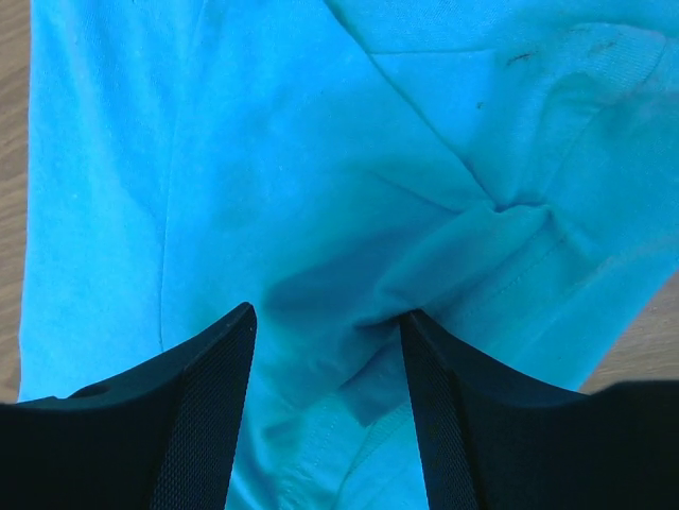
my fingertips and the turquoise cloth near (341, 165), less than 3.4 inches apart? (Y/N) Y
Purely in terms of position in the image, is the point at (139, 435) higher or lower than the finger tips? lower
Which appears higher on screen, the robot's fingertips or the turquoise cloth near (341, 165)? the turquoise cloth near (341, 165)
